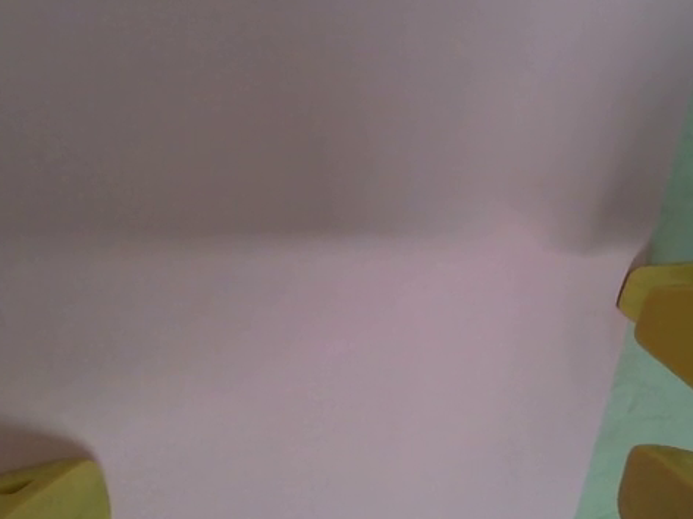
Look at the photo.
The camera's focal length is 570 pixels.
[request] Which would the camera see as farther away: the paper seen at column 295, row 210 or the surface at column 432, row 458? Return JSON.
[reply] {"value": "surface at column 432, row 458"}
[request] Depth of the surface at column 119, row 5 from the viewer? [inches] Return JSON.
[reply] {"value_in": 2.9}
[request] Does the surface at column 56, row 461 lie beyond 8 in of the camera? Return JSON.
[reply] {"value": false}
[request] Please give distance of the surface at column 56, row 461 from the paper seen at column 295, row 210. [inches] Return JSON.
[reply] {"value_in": 2.2}
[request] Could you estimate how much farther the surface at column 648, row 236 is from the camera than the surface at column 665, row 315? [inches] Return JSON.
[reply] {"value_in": 1.8}
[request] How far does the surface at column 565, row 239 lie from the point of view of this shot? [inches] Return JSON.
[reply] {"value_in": 6.1}
